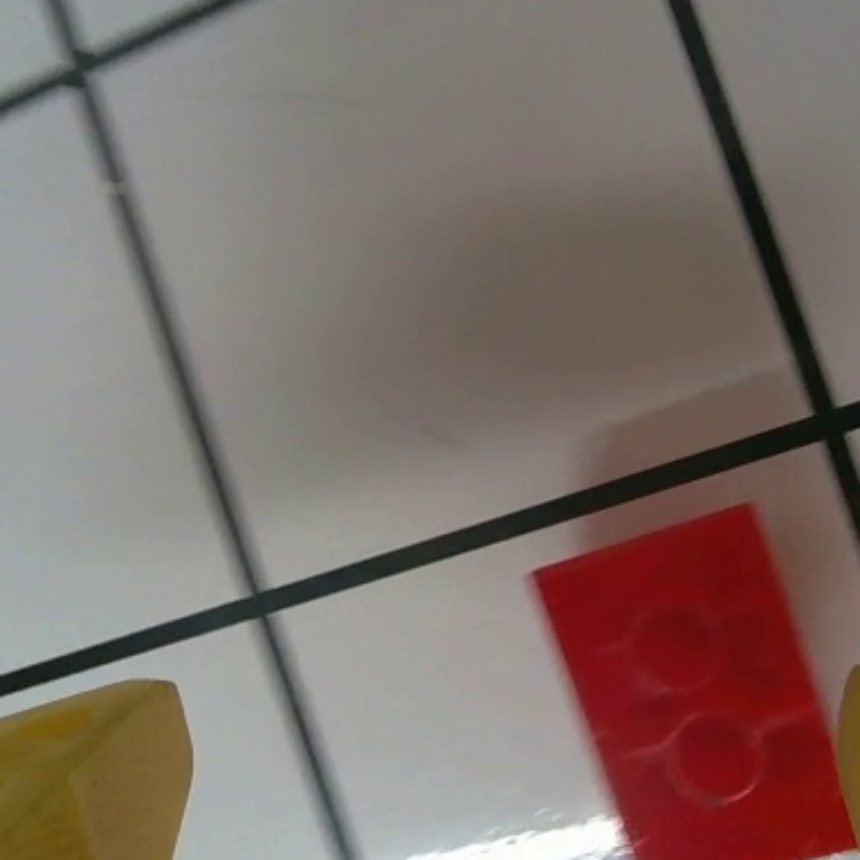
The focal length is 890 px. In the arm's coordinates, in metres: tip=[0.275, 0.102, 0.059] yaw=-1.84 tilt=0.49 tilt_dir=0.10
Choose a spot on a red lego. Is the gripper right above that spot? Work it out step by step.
Red lego: pixel (692, 694)
Spot straight below the gripper: (550, 637)
Offset right in the picture ≈ 0.020 m
Offset up in the picture ≈ -0.007 m
Picture right, in the arm's axes = (cos(yaw), sin(yaw)) = (cos(-1.84), sin(-1.84)) = (-0.266, -0.964)
Picture up, in the arm's axes = (-sin(yaw), cos(yaw)) = (0.964, -0.266)
Move = offset right * picture right + offset up * picture up = 0.020 * (-0.266, -0.964) + (-0.007) * (0.964, -0.266) = (-0.012, -0.017) m
Goal = tip + move = (0.275, 0.102) + (-0.012, -0.017) = (0.263, 0.085) m
Length of the move = sqrt((-0.012)^2 + (-0.017)^2) = 0.021 m
Lined up (within 0.02 m)? 0.021 >= 0.02, so no
